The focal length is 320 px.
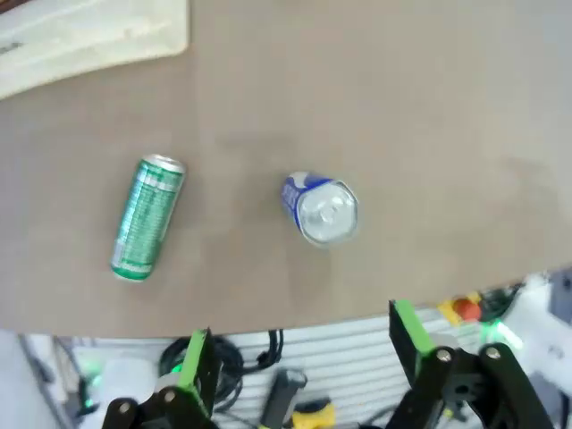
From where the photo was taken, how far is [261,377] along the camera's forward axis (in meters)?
0.57

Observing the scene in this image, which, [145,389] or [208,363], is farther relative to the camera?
[145,389]

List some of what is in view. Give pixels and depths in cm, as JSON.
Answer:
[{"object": "blue can", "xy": [322, 207], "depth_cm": 26.5}]

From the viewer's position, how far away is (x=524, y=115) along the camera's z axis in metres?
0.41

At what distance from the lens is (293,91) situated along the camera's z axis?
0.36 metres

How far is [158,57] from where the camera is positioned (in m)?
0.32

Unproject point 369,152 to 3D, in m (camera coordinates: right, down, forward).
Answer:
(0.096, -0.098, 0.384)

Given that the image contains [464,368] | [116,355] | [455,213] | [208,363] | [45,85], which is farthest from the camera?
[116,355]

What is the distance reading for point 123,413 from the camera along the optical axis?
0.254 feet

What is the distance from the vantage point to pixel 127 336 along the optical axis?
39.1 cm

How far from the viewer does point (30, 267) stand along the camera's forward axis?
0.35m

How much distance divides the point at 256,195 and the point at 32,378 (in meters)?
0.64

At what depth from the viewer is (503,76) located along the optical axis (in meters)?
0.39

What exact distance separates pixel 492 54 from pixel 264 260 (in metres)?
0.47

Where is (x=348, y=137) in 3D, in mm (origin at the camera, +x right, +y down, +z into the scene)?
(68, -115, 377)

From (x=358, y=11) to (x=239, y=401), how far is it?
0.69m

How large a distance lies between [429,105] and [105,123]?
415 mm

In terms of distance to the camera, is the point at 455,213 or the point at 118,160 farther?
the point at 455,213
